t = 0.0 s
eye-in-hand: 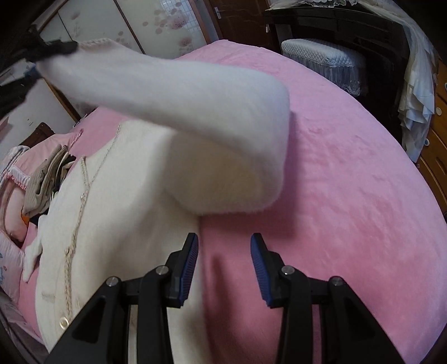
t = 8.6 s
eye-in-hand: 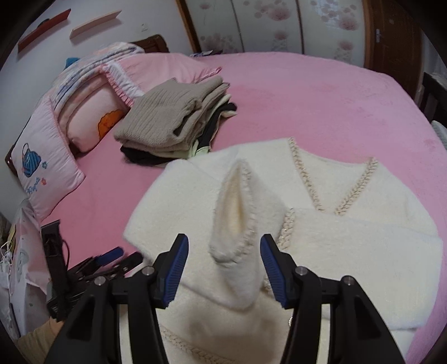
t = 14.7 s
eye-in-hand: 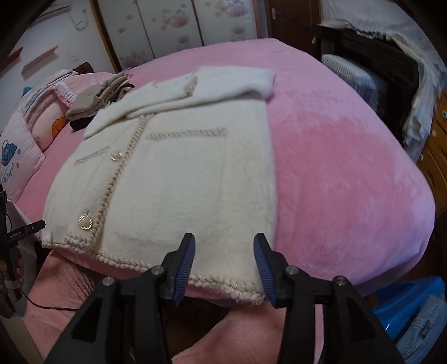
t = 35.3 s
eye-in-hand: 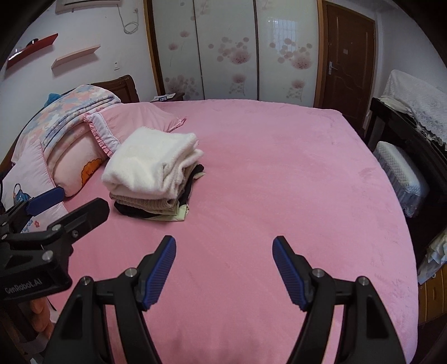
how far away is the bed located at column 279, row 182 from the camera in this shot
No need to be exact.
Roughly 58 cm.

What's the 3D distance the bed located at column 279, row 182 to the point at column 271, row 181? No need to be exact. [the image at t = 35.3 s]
Roughly 3 cm.

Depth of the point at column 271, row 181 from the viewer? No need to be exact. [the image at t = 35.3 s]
Roughly 59 cm.

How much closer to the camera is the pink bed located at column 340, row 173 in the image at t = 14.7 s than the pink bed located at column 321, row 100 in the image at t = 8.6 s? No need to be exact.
26 cm.

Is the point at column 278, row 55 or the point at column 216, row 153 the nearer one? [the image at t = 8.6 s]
The point at column 216, row 153.

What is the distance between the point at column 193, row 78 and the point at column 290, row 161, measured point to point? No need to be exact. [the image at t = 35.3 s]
Roughly 194 cm.

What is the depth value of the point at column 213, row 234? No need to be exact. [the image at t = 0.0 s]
Roughly 16 cm.

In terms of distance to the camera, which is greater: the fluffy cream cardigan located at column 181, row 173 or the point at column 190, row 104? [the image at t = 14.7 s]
The point at column 190, row 104.

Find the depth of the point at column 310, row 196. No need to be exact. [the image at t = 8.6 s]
Roughly 27 cm.

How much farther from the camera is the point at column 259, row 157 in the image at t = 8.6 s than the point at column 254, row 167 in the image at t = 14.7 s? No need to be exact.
13 cm.

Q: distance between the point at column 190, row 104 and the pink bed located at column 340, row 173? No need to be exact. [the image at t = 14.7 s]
Roughly 31 cm.

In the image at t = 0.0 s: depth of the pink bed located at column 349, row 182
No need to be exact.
Roughly 14 cm.

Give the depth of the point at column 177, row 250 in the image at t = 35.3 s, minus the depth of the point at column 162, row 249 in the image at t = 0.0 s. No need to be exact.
27 cm.

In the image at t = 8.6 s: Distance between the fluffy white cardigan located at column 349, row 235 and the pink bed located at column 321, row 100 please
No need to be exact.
Roughly 45 cm.

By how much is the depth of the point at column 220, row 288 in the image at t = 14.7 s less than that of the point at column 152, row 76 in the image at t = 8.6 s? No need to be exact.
48 cm.

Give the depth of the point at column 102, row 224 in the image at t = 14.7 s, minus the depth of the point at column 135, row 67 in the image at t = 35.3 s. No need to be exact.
-129 cm.

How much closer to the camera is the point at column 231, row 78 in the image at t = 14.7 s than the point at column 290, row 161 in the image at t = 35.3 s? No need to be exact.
29 cm.

